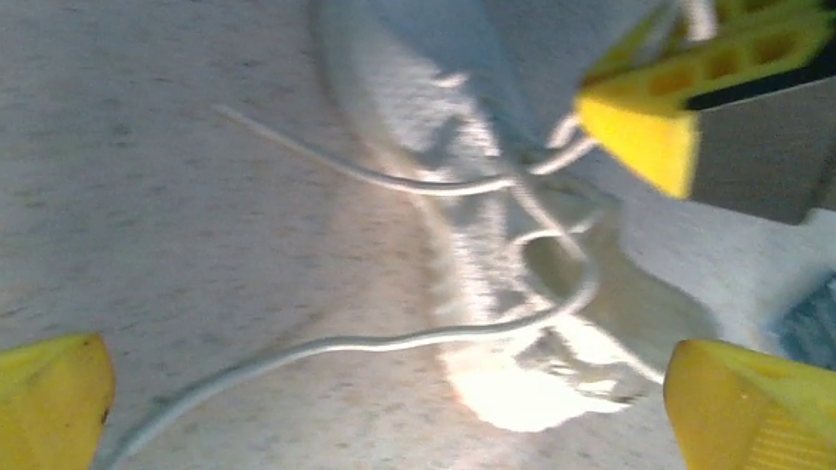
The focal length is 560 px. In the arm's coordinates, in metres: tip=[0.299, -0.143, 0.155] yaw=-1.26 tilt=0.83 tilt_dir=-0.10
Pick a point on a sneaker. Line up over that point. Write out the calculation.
Sneaker: pixel (407, 67)
Spot straight below the gripper: (240, 340)
Offset right in the image ≈ 0.054 m
Offset up in the image ≈ 0.110 m
Image right, in the arm's axes = (cos(yaw), sin(yaw)) = (cos(-1.26), sin(-1.26)) = (0.306, -0.952)
Image up, in the arm's axes = (-sin(yaw), cos(yaw)) = (0.952, 0.306)
Move = offset right × image right + offset up × image up = 0.054 × (0.306, -0.952) + 0.110 × (0.952, 0.306) = (0.121, -0.018) m
Target = tip + move = (0.299, -0.143) + (0.121, -0.018) = (0.420, -0.161) m
Distance to move = √(0.121² + (-0.018)²) = 0.122 m
Lined up to begin with (within 0.02 m)? 0.122 ≥ 0.02, so no
